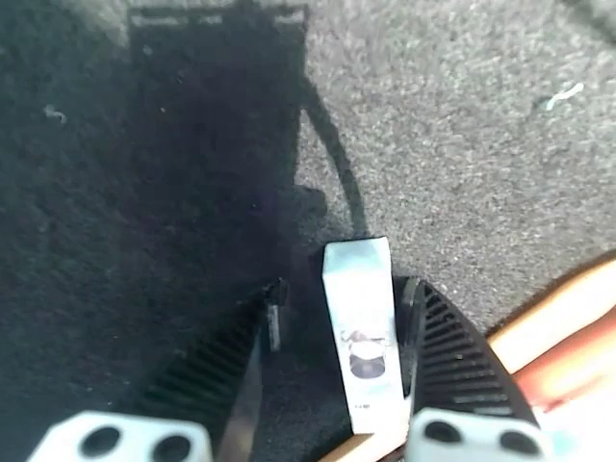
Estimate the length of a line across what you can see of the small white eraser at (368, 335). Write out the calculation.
Real size ≈ 1.7 cm
Edges: (335, 339), (394, 333)
Apparent size = √((394 - 335)² + (339 - 333)²) = 59 px
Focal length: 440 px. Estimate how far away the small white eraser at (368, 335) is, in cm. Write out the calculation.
Distance = focal length · real size / apparent size = 440 · 1.7 / 59 = 12.7 cm
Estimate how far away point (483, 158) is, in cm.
11.5
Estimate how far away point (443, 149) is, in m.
0.114
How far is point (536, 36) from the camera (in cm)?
10.2
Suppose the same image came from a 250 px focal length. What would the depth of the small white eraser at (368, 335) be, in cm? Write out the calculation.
Distance = focal length · real size / apparent size = 250 · 1.7 / 59 = 7.2 cm
